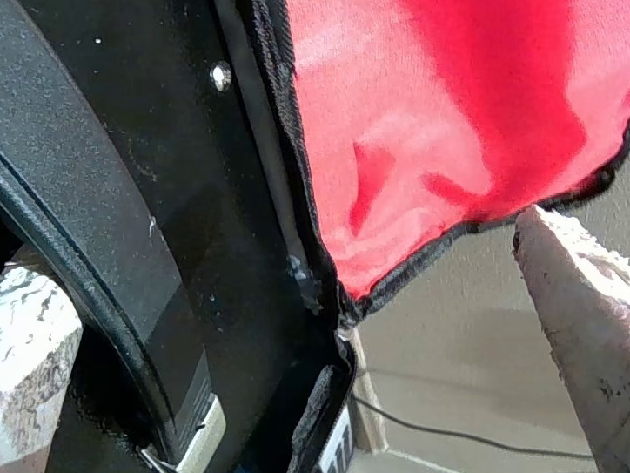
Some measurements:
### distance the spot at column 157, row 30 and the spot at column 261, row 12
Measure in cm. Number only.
3.1

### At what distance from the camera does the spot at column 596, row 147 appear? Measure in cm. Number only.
28.6

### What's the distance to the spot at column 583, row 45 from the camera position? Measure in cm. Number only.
23.5

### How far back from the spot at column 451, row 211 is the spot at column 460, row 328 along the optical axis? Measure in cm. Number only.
21.6

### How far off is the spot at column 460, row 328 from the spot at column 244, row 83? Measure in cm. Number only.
38.3

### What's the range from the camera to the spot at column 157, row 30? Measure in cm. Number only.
14.0

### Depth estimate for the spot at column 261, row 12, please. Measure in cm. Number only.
15.6

